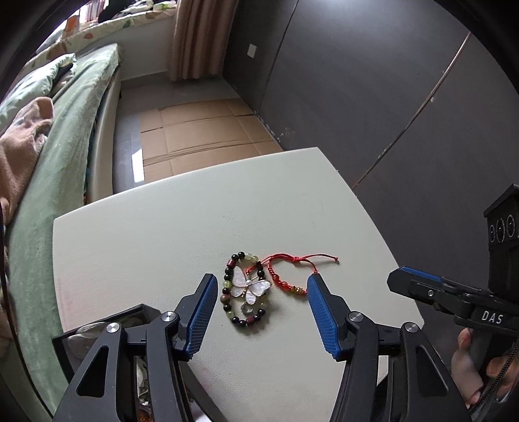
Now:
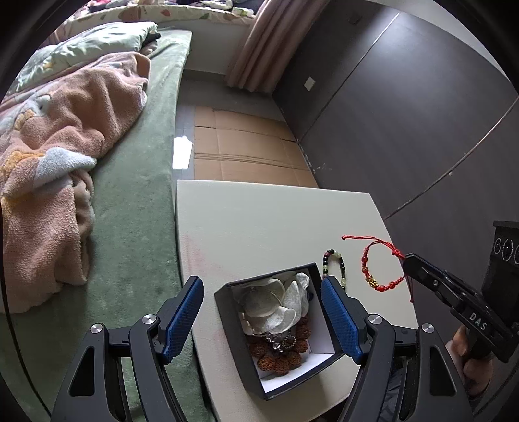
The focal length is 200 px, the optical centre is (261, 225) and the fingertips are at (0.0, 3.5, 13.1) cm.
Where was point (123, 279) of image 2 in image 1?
[31, 329]
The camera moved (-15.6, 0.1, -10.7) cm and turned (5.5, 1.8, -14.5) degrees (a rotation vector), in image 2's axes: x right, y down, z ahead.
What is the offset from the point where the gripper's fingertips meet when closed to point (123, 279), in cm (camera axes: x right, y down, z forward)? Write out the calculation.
Same point in image 1: (31, 329)
Lens distortion: too large to triangulate
Depth by eye ~ 17.1 cm
Right of the camera ~ -14.7 cm
Down from the camera ~ 5.8 cm
From the fingertips = (right, down, depth) - fingertips = (-14.7, 5.8, 17.1) - (0.0, 3.5, 13.1) = (-14.7, 2.3, 4.0) cm
If I closed now, would that point be between the fingertips? no
